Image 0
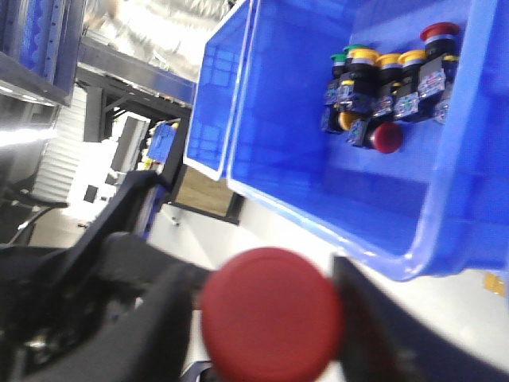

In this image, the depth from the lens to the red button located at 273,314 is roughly 9.5 centimetres.
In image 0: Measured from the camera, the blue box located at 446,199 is 20.6 centimetres away.
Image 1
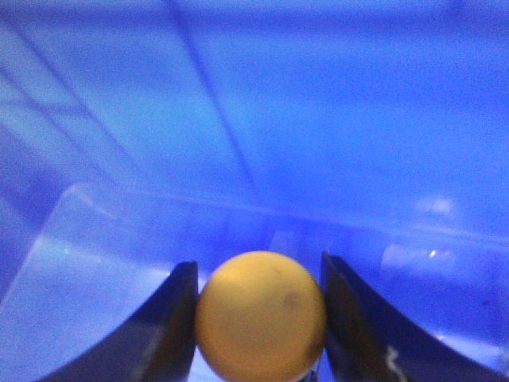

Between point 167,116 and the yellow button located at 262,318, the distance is 9.6 centimetres.
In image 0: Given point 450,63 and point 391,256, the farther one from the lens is point 450,63.
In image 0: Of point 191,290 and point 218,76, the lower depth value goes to point 191,290.
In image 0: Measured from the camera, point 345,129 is 56.4 centimetres away.
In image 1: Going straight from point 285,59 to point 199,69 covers 3.2 centimetres.
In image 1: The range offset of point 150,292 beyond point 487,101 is 9.2 centimetres.
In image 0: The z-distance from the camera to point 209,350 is 9.0 centimetres.
